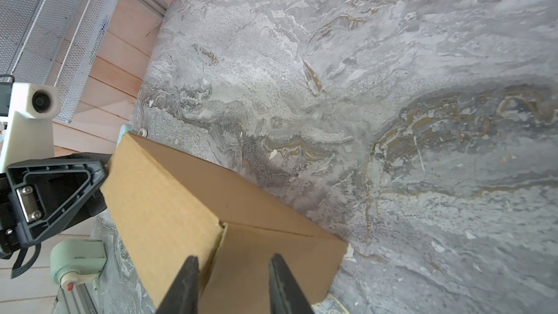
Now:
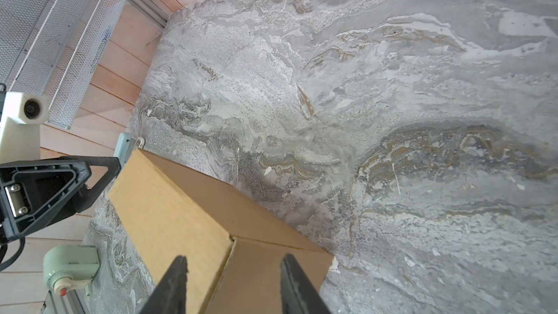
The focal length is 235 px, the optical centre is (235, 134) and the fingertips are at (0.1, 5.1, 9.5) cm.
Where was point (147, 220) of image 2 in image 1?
[134, 208]
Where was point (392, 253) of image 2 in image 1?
[417, 238]
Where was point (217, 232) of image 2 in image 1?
[205, 217]
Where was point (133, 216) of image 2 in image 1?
[120, 205]
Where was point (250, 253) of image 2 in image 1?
[244, 241]
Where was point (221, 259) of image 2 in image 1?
[210, 248]
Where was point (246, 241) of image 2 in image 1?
[240, 227]
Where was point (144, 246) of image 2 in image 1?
[129, 236]
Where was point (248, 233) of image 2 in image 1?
[243, 219]
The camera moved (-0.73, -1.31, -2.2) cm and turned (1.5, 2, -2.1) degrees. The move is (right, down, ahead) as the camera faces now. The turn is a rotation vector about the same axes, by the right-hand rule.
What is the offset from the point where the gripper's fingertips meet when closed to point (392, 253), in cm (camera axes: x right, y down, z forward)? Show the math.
Match in image 1: (417, 238)
Lens distortion: small
With the camera's turn undone = (417, 238) rotated by (-1.5, -2, 2.1) degrees = (402, 249)
Parallax in x = 402 - 392 = 10 px
Pixels from centre = 402 - 235 = 167 px
Depth = (focal length · move right - pixels from centre · move ahead) / parallax = (235 · (-0.73) - 167 · (-2.2)) / 10 = (-171.55 - (-367.4)) / 10 = 195.85 / 10 = 19.6 cm
Right of the camera ≈ 13.2 cm
Down from the camera ≈ 9.2 cm
Offset = (right, down, depth) - fingertips = (13.2, 9.2, 19.6) - (0.1, 5.1, 9.5) = (13.1, 4.1, 10.1) cm
Between the fingers? no
